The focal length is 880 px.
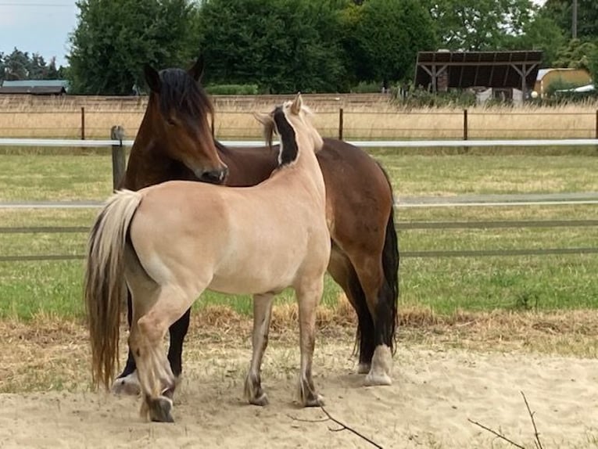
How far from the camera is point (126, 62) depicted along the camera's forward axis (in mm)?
45309

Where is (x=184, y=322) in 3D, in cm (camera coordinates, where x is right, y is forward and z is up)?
(-65, 499, -56)

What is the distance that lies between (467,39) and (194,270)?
67.2 m

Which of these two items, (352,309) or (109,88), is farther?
(109,88)

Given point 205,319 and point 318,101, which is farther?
point 318,101

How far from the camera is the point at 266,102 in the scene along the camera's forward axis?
31031 millimetres

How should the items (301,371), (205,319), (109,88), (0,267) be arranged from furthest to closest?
(109,88) → (0,267) → (205,319) → (301,371)

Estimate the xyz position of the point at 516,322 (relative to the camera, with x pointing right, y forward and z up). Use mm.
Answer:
(1754, 7102, -792)

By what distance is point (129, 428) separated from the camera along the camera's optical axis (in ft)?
14.9

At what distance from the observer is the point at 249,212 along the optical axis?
14.4ft

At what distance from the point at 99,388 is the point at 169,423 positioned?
3.11 ft

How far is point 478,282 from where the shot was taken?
8.61 m

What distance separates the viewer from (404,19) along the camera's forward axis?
59.7 m

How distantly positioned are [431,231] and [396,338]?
204 inches

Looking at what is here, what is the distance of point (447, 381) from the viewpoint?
5.60 m

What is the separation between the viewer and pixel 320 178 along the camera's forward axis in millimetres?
5031

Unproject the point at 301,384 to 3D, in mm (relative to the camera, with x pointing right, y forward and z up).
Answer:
(13, 4914, -893)

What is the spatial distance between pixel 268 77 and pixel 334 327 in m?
45.6

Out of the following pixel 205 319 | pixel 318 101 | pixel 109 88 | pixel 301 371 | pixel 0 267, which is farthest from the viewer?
pixel 109 88

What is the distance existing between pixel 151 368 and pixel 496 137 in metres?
20.4

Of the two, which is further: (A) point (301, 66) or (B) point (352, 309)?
(A) point (301, 66)

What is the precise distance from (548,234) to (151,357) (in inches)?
335

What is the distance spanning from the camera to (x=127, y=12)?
1799 inches
